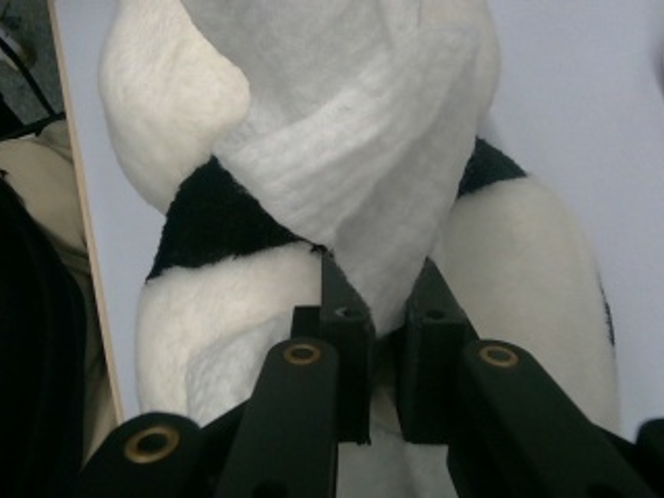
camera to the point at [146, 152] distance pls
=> 0.141 m
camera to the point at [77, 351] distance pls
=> 0.315 m
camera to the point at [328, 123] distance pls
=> 0.086 m
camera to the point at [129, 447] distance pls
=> 0.054 m
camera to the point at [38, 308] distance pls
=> 0.299 m
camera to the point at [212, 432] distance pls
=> 0.061 m
